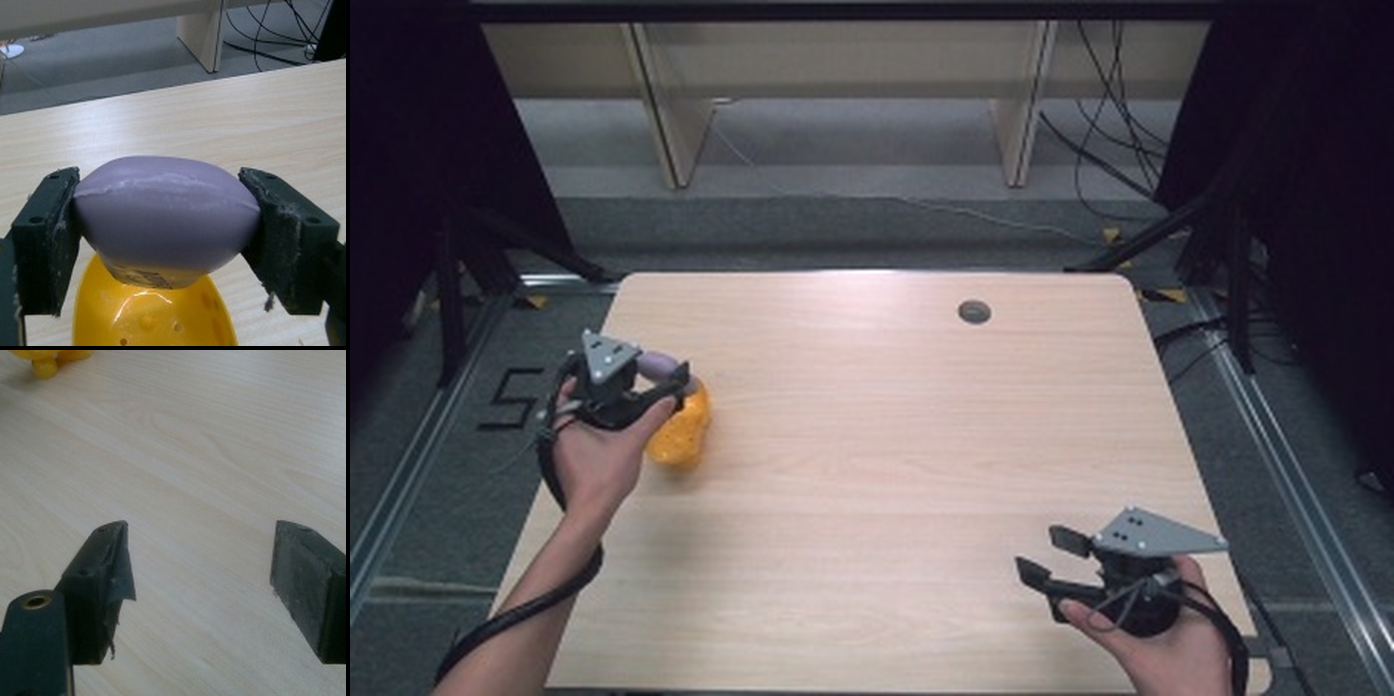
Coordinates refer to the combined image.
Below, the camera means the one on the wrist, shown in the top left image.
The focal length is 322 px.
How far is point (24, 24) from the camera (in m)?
1.37
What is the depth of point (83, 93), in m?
1.64
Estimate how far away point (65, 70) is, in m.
1.83
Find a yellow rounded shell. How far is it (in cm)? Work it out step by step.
Pixel: (145, 314)
Opposite edges: (76, 300), (222, 300)
Size in pixels = 222 - 76 = 146 px
Real size ≈ 8.1 cm
Distance = focal length * real size / size in pixels = 322 * 8.1 / 146 = 17.9 cm
